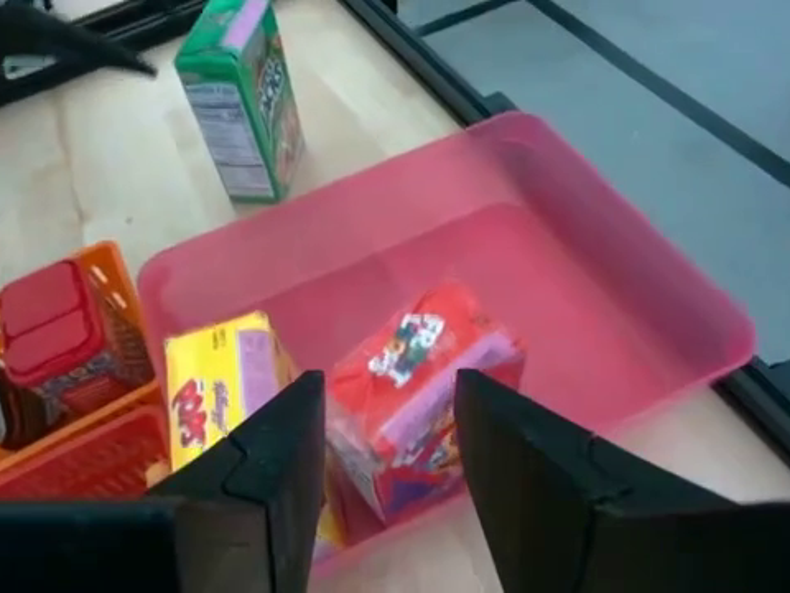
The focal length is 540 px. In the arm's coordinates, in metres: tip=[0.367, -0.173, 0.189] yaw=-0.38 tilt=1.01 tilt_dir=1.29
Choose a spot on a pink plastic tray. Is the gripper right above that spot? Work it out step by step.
Pink plastic tray: pixel (631, 282)
Going straight down, the gripper lands at: (419, 567)
Gap right in the image ≈ 0.129 m
Gap up in the image ≈ 0.135 m
Image right, in the arm's axes = (cos(yaw), sin(yaw)) = (cos(-0.38), sin(-0.38)) = (0.929, -0.371)
Image up, in the arm's axes = (-sin(yaw), cos(yaw)) = (0.371, 0.929)
Move = gap right × image right + gap up × image up = 0.129 × (0.929, -0.371) + 0.135 × (0.371, 0.929) = (0.170, 0.078) m
New position = tip + move = (0.367, -0.173) + (0.170, 0.078) = (0.537, -0.095) m
Length of the move = √(0.170² + 0.078²) = 0.187 m
Lined up (within 0.02 m)? 0.187 ≥ 0.02, so no
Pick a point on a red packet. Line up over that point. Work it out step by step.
Red packet: pixel (425, 387)
Going straight down, the gripper lands at: (419, 567)
Gap right in the image ≈ 0.008 m
Gap up in the image ≈ 0.030 m
Image right, in the arm's axes = (cos(yaw), sin(yaw)) = (cos(-0.38), sin(-0.38)) = (0.929, -0.371)
Image up, in the arm's axes = (-sin(yaw), cos(yaw)) = (0.371, 0.929)
Move = gap right × image right + gap up × image up = 0.008 × (0.929, -0.371) + 0.030 × (0.371, 0.929) = (0.019, 0.025) m
New position = tip + move = (0.367, -0.173) + (0.019, 0.025) = (0.386, -0.148) m
Length of the move = √(0.019² + 0.025²) = 0.031 m
Lined up already (within 0.02 m)? 0.031 ≥ 0.02, so no
